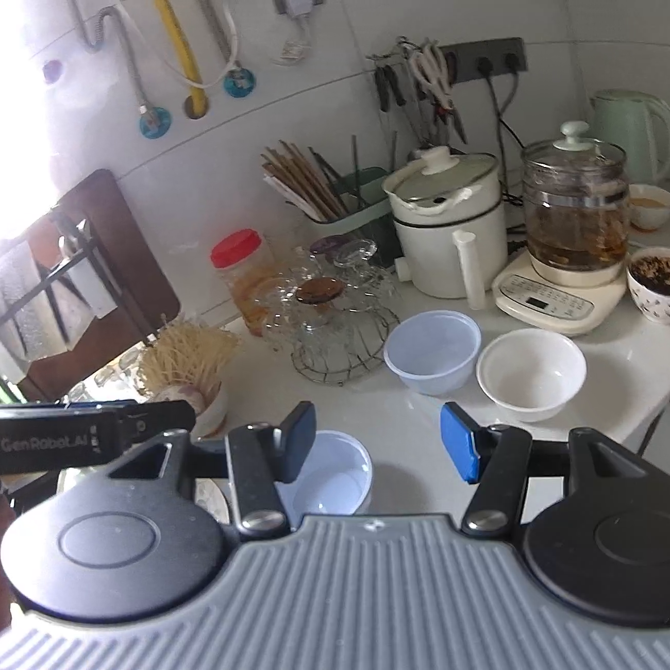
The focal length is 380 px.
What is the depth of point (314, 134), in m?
0.62
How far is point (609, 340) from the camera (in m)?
0.42
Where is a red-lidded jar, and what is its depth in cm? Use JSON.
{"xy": [243, 259], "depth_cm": 57.9}
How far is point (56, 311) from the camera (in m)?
0.42
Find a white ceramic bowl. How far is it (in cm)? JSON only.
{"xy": [658, 308], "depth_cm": 38.1}
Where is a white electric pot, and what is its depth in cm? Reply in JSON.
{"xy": [440, 194], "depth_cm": 47.3}
